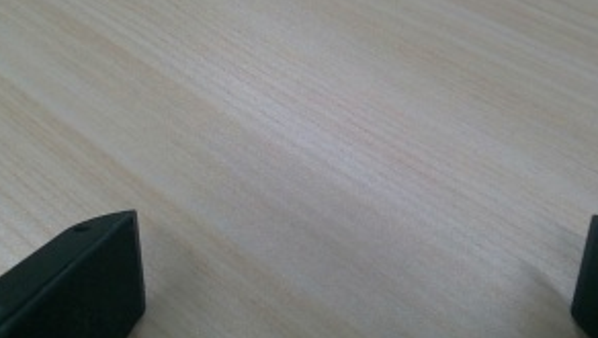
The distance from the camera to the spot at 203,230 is 10.6 cm.
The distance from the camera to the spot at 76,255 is 6.1 cm.
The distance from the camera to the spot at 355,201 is 10.8 cm.
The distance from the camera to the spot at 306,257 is 10.2 cm.
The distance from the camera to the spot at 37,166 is 11.6 cm.
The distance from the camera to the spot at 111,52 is 13.5 cm.
